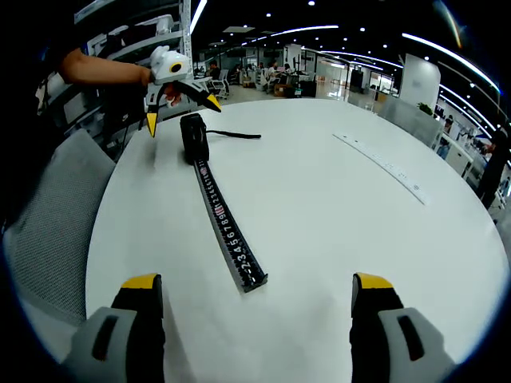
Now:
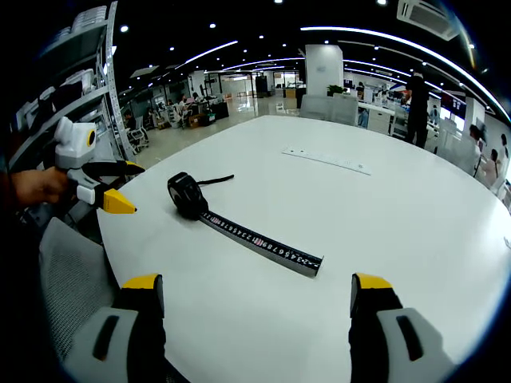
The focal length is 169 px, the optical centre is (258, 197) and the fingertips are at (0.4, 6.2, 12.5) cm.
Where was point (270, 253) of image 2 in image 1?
[219, 230]
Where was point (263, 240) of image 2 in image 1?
[224, 211]
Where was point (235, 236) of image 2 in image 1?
[205, 193]
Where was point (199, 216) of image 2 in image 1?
[193, 161]
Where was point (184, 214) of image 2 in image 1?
[186, 156]
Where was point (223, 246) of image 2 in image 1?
[189, 200]
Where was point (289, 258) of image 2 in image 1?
[232, 249]
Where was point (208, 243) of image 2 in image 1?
[181, 190]
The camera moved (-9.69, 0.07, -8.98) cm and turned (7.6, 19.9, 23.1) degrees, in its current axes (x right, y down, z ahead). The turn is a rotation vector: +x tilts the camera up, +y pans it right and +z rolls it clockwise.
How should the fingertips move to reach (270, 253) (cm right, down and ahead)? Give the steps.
Same point in image 1: (219, 230)
Lens distortion: small
With the camera's turn undone = (219, 230) rotated by (-7.6, -19.9, -23.1) degrees = (173, 289)
Parallax in x = 173 - 270 = -97 px
Pixels from centre = 173 - 258 = -85 px
Depth = (focal length * move right - pixels from centre * move ahead) / parallax = (169 * (-9.69) - (-85) * (-8.98)) / (-97) = (-1637.61 - 763.3) / (-97) = -2400.91 / (-97) = 24.8 cm
Right of the camera ≈ 1.8 cm
Down from the camera ≈ 8.5 cm
From the fingertips = (right, down, depth) - fingertips = (1.8, 8.5, 24.8) - (0.4, 6.2, 12.5) = (1.4, 2.3, 12.3) cm
Between the fingers? no
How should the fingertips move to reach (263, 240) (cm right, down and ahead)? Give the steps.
Same point in image 1: (224, 211)
Lens distortion: small
With the camera's turn undone = (224, 211) rotated by (-7.6, -19.9, -23.1) degrees = (170, 265)
Parallax in x = 170 - 263 = -93 px
Pixels from centre = 170 - 258 = -88 px
Depth = (focal length * move right - pixels from centre * move ahead) / parallax = (169 * (-9.69) - (-88) * (-8.98)) / (-93) = (-1637.61 - 790.24) / (-93) = -2427.85 / (-93) = 26.1 cm
Right of the camera ≈ 0.7 cm
Down from the camera ≈ 6.8 cm
From the fingertips = (right, down, depth) - fingertips = (0.7, 6.8, 26.1) - (0.4, 6.2, 12.5) = (0.3, 0.6, 13.6) cm
Between the fingers? no
